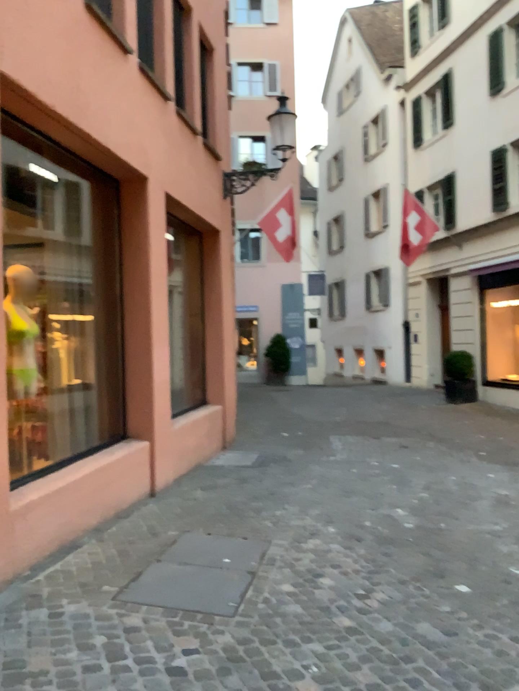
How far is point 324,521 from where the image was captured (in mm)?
4754

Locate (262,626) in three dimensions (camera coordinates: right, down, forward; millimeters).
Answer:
(20, 1492, 2998)

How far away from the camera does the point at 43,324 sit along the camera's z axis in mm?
4594

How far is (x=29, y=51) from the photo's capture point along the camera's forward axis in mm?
3709

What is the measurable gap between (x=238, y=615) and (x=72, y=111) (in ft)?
11.8

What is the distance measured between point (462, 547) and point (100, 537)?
8.78 ft

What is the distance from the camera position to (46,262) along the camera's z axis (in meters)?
4.65

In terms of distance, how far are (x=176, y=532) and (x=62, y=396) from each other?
4.80 feet

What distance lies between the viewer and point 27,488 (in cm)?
351

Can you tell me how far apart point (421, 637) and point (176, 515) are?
225 cm

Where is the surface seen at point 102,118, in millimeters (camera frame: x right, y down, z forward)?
(-1288, -1817, 4801)

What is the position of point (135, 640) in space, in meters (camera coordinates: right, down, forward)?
(-0.59, 1.45, 2.78)

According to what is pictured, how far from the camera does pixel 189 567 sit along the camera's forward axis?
375 cm

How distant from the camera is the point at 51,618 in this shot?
9.72 feet

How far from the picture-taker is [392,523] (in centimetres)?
477

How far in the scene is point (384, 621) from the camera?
316 cm
